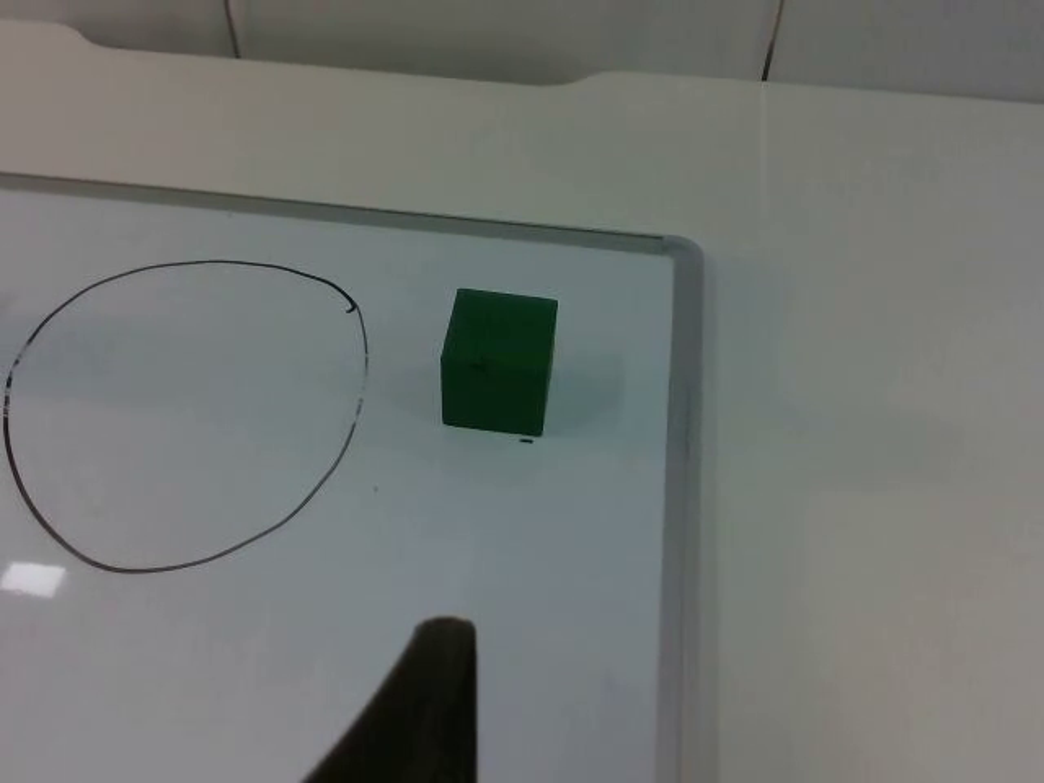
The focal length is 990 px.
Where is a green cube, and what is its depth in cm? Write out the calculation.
Pixel: (498, 349)
Opposite edges: (487, 430), (504, 294)
Apparent span = sqrt((504 - 487)^2 + (430 - 294)^2) = 137 px
Physical span: about 6.6 cm
Depth = focal length * physical span / apparent span = 990 * 6.6 / 137 = 47.7 cm
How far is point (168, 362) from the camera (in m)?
0.511
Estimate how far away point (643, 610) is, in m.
0.419
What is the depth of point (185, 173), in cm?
62.6
